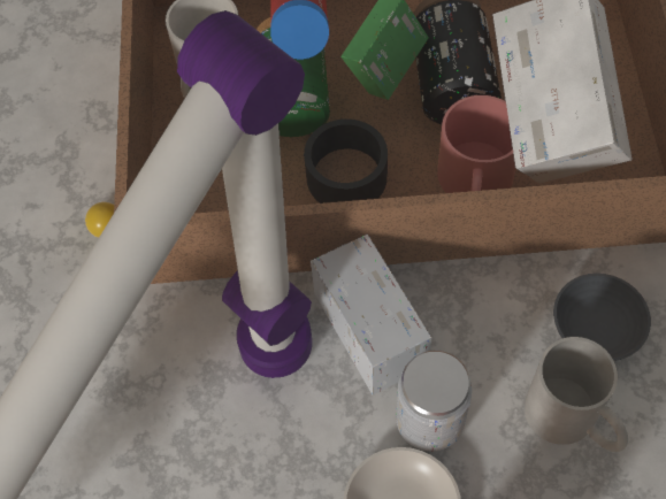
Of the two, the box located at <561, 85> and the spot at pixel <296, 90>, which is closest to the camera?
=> spot at pixel <296, 90>
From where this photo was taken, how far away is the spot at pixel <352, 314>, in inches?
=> 38.1
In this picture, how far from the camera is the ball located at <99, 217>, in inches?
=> 42.3
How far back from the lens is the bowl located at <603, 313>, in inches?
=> 40.9
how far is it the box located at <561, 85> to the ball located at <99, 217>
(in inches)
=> 19.7
